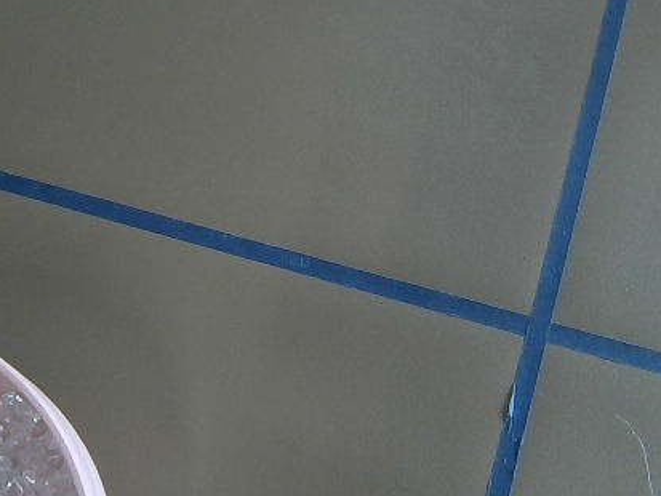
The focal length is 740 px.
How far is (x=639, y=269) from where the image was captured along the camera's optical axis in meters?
0.360

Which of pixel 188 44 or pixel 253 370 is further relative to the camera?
pixel 188 44

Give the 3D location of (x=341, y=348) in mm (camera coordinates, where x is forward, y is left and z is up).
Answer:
(359, -5, -49)

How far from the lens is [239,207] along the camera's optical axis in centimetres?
38.1

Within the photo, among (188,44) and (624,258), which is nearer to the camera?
(624,258)

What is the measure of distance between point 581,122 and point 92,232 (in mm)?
258

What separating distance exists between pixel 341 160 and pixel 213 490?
6.87 inches

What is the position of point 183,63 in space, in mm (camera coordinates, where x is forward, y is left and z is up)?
(404, 80, 100)

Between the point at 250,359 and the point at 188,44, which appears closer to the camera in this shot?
the point at 250,359

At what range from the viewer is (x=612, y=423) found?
34.2 cm

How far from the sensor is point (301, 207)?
0.379 m

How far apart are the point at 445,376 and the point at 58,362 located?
19.0 cm

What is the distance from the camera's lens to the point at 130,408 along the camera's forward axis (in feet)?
1.172

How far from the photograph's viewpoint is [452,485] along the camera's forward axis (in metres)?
0.339

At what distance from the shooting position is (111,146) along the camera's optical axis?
1.292 feet

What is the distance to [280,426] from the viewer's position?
351 millimetres

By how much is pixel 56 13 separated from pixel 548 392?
0.331 meters

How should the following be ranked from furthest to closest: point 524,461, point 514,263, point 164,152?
point 164,152
point 514,263
point 524,461

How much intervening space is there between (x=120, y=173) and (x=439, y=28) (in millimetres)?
186

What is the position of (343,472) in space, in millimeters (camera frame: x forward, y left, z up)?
(344, -6, -105)

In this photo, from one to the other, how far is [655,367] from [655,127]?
12.2 centimetres

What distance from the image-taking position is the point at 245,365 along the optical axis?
360mm

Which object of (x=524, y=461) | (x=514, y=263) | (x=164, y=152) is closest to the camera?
(x=524, y=461)
